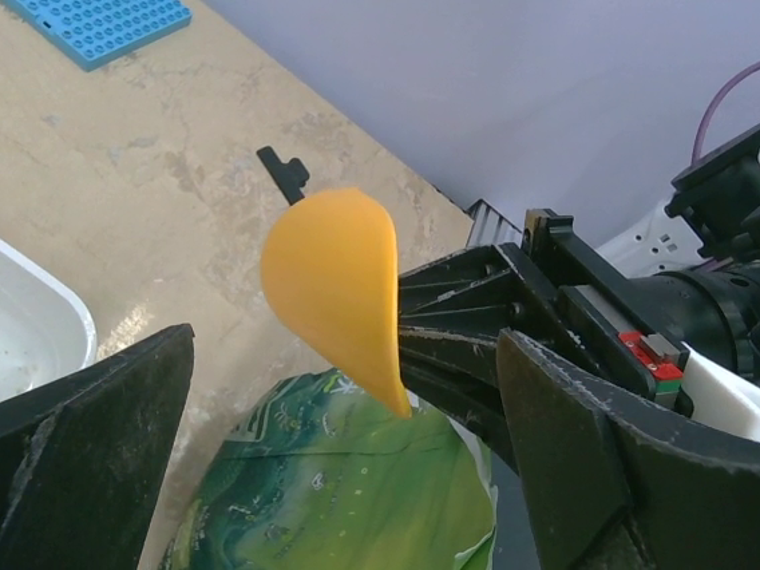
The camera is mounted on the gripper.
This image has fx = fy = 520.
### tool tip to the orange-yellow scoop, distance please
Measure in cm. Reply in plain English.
The gap from the gripper tips to the orange-yellow scoop is around 1.9 cm.

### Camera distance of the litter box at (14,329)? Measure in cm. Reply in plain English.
The distance between the lens and the litter box is 44.5 cm.

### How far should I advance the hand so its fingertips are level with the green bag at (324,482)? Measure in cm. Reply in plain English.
The gripper's remaining advance to be level with the green bag is 3.7 cm.

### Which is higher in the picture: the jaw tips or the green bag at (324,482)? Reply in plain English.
In the picture, the jaw tips appear higher than the green bag at (324,482).

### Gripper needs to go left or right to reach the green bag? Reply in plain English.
To line up with the green bag, the gripper must shift left.

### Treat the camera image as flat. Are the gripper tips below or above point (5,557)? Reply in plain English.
In the camera image, the gripper tips are above point (5,557).

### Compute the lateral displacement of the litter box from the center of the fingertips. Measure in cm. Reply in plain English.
The lateral move that lines the hand up with the litter box is 30.0 cm left.

